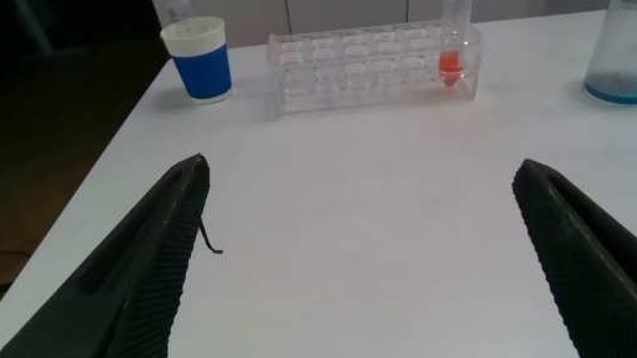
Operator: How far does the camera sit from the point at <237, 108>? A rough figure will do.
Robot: 51 centimeters
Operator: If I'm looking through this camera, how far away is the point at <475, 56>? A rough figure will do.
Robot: 44 centimeters
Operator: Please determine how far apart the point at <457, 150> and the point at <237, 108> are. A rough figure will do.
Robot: 27 centimeters
